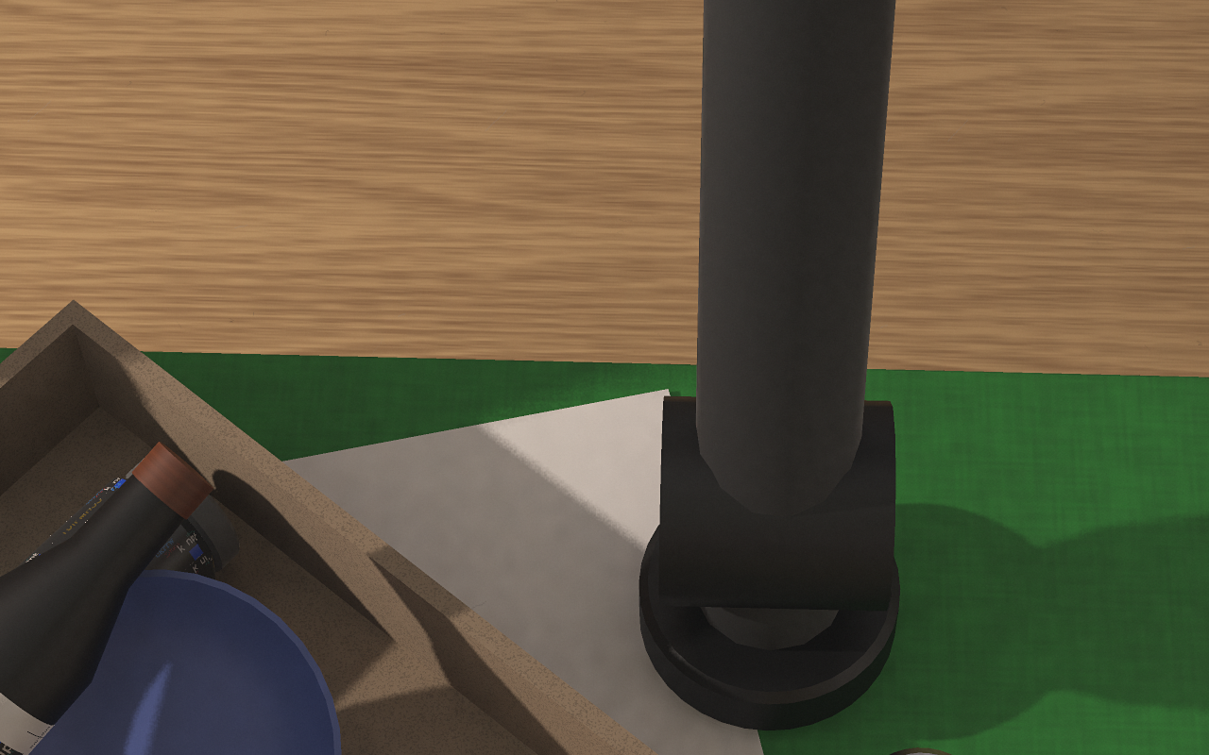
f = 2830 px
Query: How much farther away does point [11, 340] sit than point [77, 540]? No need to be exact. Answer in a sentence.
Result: Subtracting the depth of point [77, 540] from that of point [11, 340] gives 0.9 metres.
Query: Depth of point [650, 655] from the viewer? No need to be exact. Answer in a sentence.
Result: The z-distance from the camera to point [650, 655] is 1.3 metres.
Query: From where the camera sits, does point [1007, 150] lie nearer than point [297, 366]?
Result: nope
